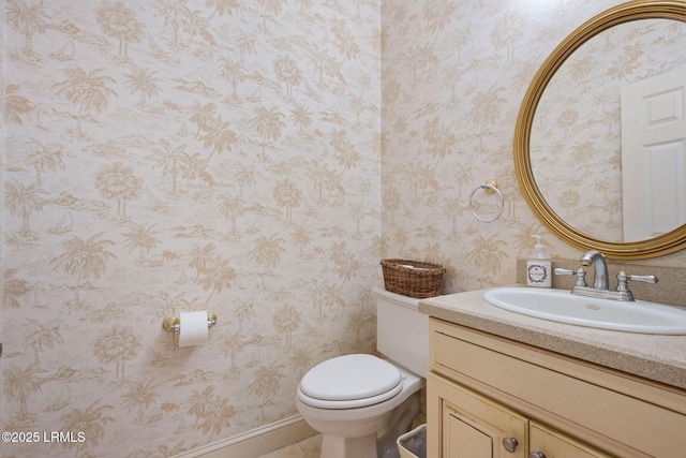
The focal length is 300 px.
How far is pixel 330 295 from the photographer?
5.52ft

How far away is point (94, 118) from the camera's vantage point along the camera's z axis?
1169 millimetres

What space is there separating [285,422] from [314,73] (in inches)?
72.6

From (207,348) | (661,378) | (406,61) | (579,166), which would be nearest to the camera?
(661,378)

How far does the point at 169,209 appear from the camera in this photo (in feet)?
4.24

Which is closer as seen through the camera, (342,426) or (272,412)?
(342,426)

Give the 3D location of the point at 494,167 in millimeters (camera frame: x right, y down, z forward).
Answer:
(645, -260, 1279)

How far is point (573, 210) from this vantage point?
104 centimetres

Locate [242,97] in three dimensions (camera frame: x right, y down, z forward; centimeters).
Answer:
(-48, -63, 145)

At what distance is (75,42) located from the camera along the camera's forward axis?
44.9 inches

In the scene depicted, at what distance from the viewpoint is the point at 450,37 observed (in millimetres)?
1473

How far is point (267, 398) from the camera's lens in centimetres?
150

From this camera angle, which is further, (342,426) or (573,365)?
(342,426)

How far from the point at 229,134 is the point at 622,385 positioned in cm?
153

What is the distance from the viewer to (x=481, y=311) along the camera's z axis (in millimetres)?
780

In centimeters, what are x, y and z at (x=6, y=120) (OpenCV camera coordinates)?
(-118, -38, 106)

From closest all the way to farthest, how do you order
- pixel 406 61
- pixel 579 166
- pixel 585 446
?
1. pixel 585 446
2. pixel 579 166
3. pixel 406 61

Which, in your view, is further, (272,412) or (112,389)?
(272,412)

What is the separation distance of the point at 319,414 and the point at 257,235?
0.82m

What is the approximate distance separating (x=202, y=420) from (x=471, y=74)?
1986mm

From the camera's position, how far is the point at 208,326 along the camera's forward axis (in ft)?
4.36

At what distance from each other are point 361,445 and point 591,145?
141 centimetres

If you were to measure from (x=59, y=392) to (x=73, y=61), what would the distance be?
1238 mm
